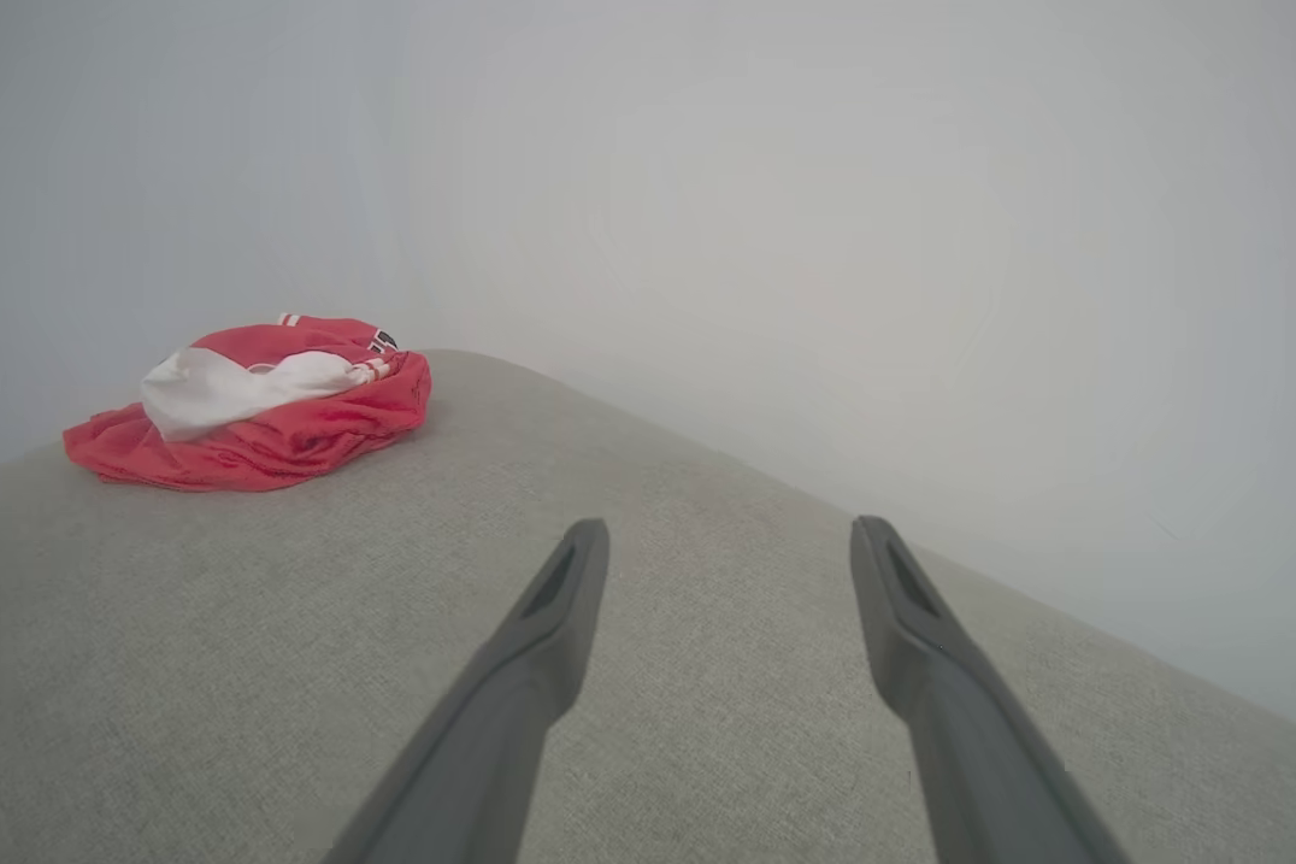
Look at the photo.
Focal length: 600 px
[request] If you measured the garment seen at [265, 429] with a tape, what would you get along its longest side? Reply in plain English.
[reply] Estimated 0.241 m.
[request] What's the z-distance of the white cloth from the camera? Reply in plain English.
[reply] 0.378 m from the camera.
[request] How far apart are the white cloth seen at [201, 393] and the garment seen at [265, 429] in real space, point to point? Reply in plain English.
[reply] About 0.047 m, straight-line.
